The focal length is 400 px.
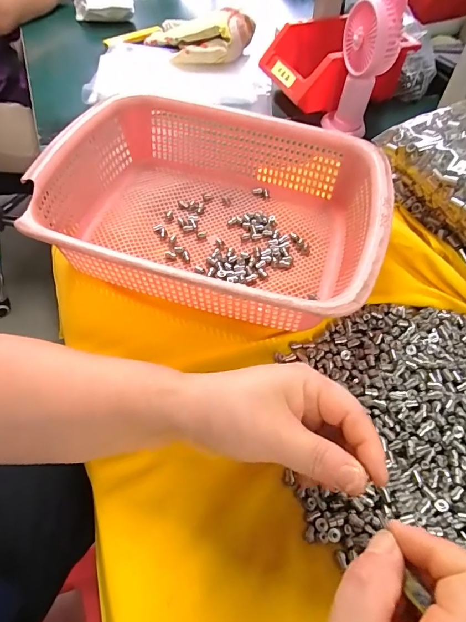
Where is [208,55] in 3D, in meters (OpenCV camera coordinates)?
(-0.035, -0.376, 0.585)

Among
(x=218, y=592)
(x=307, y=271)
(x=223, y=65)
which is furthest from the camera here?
(x=223, y=65)

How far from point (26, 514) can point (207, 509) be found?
0.804 ft

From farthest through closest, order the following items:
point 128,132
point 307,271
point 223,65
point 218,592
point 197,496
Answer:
point 223,65
point 128,132
point 307,271
point 197,496
point 218,592

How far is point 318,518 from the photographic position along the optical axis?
262 millimetres

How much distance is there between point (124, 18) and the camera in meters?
0.727

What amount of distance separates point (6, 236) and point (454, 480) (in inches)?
55.94

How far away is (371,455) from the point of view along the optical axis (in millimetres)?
205

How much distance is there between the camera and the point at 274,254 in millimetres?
387

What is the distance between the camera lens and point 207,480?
0.276 m

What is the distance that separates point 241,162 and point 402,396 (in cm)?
28.8

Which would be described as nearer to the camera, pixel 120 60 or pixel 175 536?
pixel 175 536

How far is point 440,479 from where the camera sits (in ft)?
0.909

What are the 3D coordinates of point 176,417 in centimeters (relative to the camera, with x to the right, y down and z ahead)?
(-3.3, 6.1, 22.9)

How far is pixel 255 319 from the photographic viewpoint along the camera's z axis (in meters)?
0.329

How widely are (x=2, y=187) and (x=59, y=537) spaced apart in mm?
847

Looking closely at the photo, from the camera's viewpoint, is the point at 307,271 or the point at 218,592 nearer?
the point at 218,592

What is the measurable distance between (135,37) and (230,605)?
0.784 meters

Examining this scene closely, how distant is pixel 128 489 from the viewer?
0.267 meters

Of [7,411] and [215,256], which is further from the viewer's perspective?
[215,256]

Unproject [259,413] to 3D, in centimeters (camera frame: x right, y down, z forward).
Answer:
(1.5, 5.6, 21.8)

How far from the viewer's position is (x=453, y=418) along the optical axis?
29.3cm

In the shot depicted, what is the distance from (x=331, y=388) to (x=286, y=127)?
282mm
